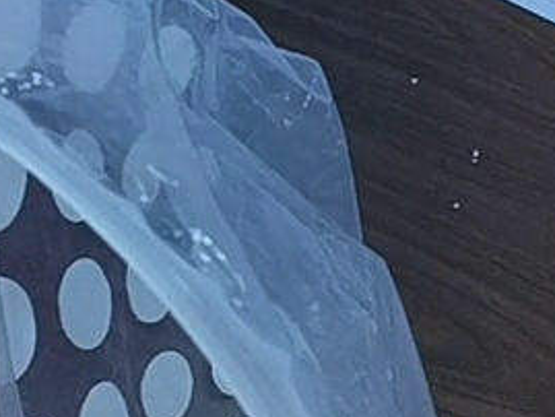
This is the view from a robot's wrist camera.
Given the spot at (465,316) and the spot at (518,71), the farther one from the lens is the spot at (518,71).
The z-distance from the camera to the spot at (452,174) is 39.5 cm.
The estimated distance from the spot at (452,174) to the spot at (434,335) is 9.6 cm.
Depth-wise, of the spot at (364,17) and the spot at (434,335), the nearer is the spot at (434,335).
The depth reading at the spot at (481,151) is 40.3 cm.
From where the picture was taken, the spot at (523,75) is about 43.0 cm away.
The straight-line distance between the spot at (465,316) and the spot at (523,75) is 16.9 cm.
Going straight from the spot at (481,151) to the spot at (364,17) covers 11.2 cm.
